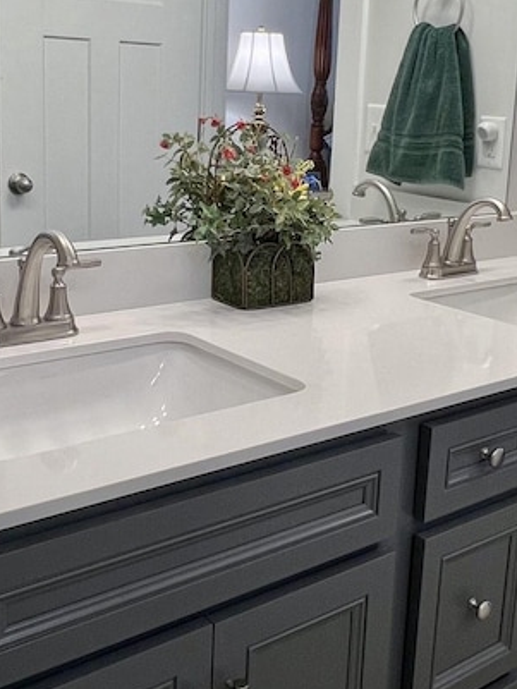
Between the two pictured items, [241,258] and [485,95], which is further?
[485,95]

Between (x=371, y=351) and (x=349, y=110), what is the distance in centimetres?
67

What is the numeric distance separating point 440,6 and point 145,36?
73 cm

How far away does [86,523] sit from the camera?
0.91 m

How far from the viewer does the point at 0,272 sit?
141 centimetres

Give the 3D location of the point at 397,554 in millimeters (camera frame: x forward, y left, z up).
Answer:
(1243, -181, -269)

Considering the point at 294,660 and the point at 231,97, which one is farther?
the point at 231,97

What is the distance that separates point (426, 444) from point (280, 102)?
770 mm

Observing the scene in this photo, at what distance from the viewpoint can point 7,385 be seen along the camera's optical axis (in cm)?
128

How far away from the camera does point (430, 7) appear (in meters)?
1.92

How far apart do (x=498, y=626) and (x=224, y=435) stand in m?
0.65

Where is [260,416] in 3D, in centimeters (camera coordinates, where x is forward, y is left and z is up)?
(108, 0, -8)

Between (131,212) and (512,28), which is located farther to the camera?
(512,28)

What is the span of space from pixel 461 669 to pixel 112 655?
62 cm

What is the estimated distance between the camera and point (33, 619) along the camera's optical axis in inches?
35.6

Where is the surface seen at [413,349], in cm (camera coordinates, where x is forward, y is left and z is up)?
(139, -23, -1)

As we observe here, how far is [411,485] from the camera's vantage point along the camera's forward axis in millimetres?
1237

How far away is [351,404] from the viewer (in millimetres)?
1132

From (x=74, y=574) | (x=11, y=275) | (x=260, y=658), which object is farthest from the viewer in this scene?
(x=11, y=275)

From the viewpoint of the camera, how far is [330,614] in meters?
1.16

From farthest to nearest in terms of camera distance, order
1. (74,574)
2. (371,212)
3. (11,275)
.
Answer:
(371,212) → (11,275) → (74,574)

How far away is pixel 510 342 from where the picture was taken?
145 cm

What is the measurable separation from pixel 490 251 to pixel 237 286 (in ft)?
2.59
